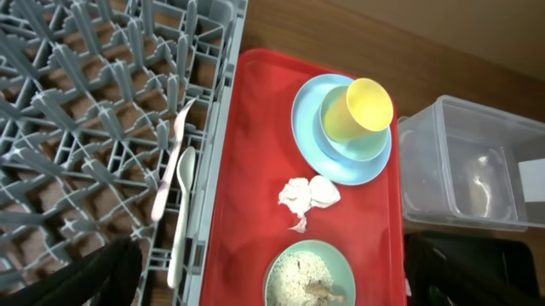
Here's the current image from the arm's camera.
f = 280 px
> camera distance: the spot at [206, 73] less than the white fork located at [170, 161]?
nope
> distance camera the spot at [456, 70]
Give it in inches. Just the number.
24.0
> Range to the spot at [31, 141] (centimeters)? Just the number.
28.9
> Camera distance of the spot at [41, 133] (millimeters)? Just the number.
295
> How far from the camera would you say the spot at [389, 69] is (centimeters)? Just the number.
53.8
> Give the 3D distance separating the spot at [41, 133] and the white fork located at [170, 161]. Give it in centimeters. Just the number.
13.6
